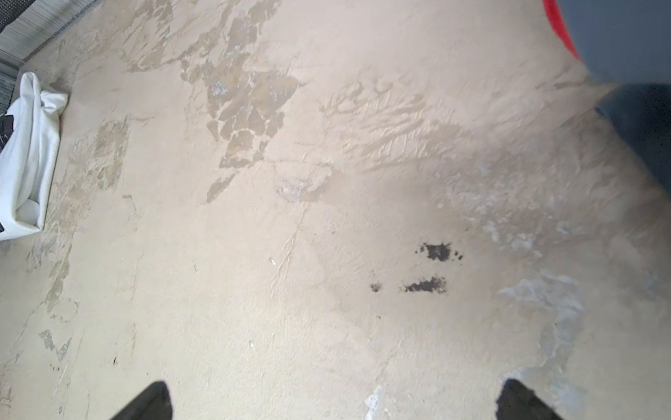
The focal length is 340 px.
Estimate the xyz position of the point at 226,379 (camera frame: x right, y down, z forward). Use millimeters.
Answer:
(-74, 108, 225)

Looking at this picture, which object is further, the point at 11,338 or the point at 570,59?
the point at 11,338

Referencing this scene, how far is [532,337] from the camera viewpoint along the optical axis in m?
0.148

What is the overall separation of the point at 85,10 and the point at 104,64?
161 millimetres

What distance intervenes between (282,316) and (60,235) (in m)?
0.348

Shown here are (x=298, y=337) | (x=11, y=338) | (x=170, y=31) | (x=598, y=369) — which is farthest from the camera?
(x=11, y=338)

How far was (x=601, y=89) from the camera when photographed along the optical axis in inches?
6.15

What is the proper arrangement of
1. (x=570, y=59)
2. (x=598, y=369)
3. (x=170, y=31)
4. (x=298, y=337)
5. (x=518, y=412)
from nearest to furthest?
(x=518, y=412), (x=598, y=369), (x=570, y=59), (x=298, y=337), (x=170, y=31)

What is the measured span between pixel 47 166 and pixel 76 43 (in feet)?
0.627

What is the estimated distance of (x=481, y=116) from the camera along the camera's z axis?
18.0 centimetres

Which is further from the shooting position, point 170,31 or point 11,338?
point 11,338

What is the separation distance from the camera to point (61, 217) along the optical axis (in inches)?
15.98

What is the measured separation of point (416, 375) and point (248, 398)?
0.113 meters

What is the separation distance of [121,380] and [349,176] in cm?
25.4

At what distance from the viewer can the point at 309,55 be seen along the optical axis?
0.835 ft

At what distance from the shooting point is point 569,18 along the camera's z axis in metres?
0.118

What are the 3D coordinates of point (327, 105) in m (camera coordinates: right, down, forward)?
(-0.005, -0.068, 0.235)

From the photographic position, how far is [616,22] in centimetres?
10.4

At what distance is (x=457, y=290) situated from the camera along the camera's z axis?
16.7 centimetres

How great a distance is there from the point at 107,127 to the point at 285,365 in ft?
1.159

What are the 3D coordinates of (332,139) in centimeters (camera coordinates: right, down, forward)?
(-0.2, -4.4, 22.5)

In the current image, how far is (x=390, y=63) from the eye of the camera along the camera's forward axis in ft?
0.710

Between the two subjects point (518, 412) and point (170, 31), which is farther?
point (170, 31)
